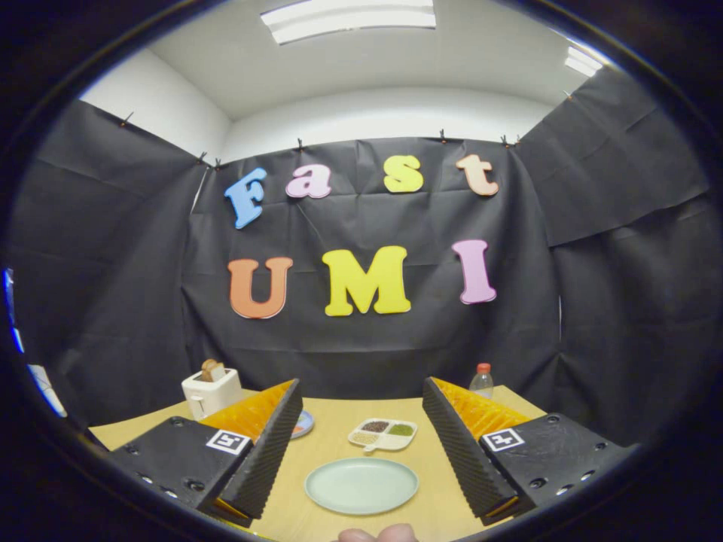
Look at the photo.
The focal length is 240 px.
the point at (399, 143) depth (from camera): 124.5 cm
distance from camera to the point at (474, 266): 99.6 cm
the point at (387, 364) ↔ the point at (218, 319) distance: 77.4 cm
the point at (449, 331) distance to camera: 92.5 cm
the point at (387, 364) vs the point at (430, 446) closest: the point at (430, 446)
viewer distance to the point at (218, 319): 93.9 cm
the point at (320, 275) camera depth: 102.8 cm
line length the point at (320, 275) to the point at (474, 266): 67.5 cm
